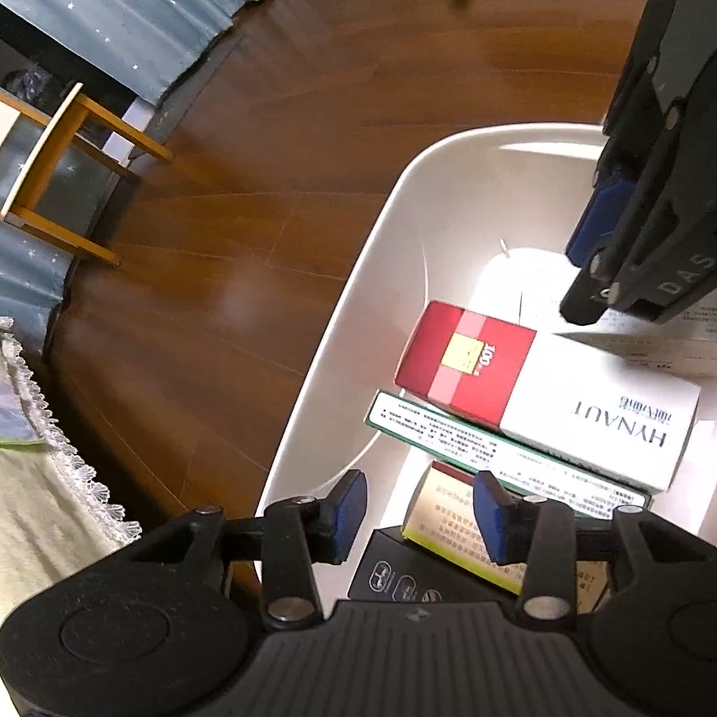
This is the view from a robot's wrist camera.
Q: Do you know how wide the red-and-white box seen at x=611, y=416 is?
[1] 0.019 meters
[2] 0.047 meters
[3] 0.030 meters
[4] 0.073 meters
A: [2]
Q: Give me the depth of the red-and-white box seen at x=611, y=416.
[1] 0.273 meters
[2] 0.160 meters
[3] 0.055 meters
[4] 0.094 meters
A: [2]
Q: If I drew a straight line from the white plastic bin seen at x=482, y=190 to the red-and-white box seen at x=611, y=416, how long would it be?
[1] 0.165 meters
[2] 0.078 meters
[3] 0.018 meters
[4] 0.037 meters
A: [1]
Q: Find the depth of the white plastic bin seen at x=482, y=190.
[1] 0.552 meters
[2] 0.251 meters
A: [2]
